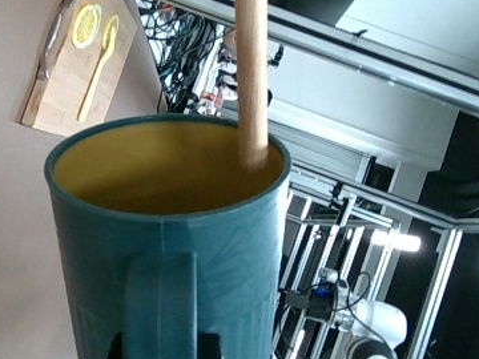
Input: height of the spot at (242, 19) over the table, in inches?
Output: 10.0
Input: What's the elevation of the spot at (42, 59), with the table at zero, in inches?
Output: 0.0
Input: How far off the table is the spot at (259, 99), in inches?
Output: 10.5
